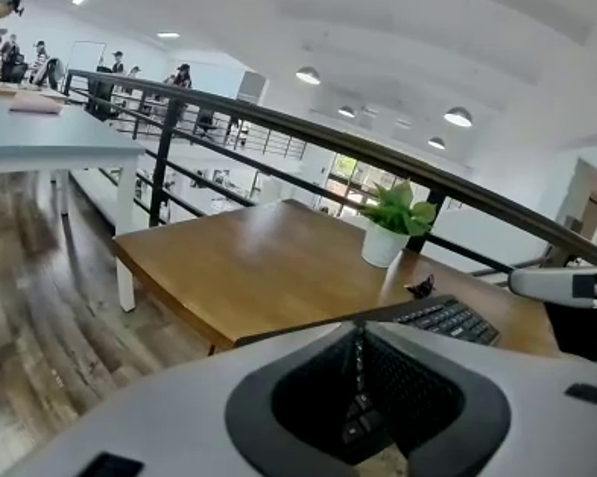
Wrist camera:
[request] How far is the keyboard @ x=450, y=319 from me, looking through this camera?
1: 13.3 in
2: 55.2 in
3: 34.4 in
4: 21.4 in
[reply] 1
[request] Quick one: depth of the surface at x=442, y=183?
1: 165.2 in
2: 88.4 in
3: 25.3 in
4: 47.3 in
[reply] 3
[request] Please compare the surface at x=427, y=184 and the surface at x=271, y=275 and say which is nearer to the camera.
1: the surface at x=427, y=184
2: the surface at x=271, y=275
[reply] 2
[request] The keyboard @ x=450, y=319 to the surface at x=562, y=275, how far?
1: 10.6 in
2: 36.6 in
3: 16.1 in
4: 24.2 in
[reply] 1
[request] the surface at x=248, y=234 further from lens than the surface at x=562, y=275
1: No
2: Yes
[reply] 2
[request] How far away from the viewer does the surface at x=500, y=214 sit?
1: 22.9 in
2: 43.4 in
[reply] 1
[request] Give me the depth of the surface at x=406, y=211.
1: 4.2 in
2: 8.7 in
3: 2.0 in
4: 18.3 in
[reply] 4
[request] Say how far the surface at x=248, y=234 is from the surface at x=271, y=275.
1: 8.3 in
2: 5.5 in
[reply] 2
